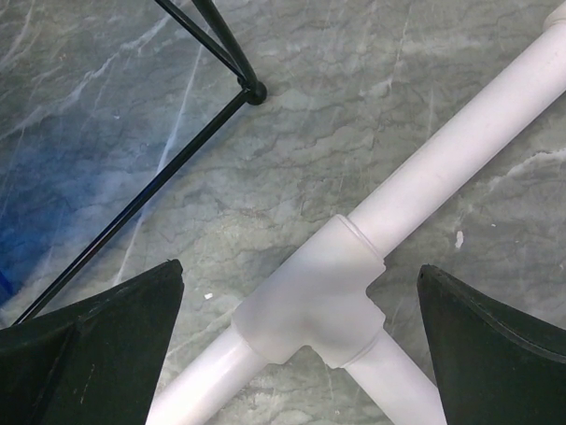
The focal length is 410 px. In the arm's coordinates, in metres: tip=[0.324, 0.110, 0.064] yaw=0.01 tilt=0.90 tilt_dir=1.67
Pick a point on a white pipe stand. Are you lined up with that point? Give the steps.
White pipe stand: at (310, 308)
Spot straight below the gripper: (306, 267)
Offset right in the picture ≈ 0.001 m
Offset up in the picture ≈ -0.017 m
Picture right, in the arm's axes = (cos(yaw), sin(yaw)) = (cos(0.01), sin(0.01)) = (1.000, 0.010)
Picture up, in the arm's axes = (-sin(yaw), cos(yaw)) = (-0.010, 1.000)
Move = offset right * picture right + offset up * picture up = 0.001 * (1.000, 0.010) + (-0.017) * (-0.010, 1.000) = (0.001, -0.017) m
Target = tip + move = (0.324, 0.110) + (0.001, -0.017) = (0.325, 0.093) m
Distance to move = sqrt(0.001^2 + (-0.017)^2) = 0.017 m
Lined up (within 0.02 m)? 0.017 < 0.02, so yes
